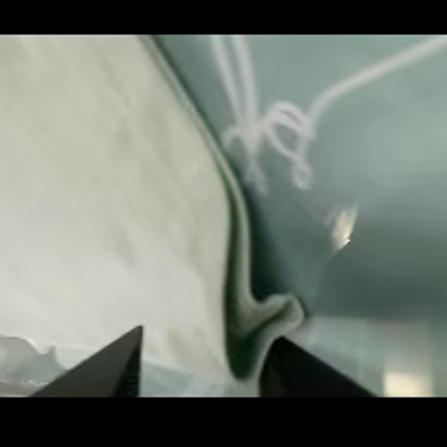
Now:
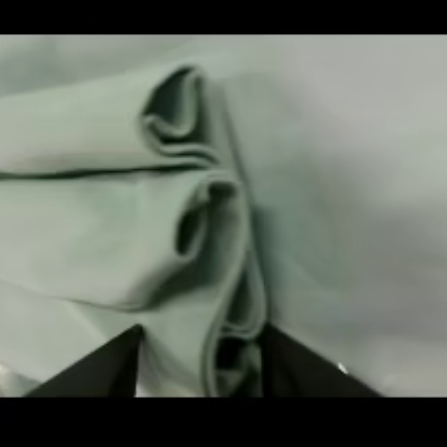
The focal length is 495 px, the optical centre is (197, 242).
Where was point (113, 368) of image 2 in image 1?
on the gripper
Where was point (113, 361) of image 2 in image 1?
on the gripper
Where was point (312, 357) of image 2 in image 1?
on the gripper
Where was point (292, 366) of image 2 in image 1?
on the gripper
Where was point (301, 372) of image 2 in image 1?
on the gripper
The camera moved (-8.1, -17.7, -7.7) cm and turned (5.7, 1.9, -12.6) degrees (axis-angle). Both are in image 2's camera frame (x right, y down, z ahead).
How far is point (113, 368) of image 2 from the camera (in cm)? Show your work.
Match in image 1: it moves with the camera, so can't triangulate
Depth by eye ~ 15.1 cm
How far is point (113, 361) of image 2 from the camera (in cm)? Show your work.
Match in image 1: it moves with the camera, so can't triangulate
Depth by eye ~ 15.5 cm
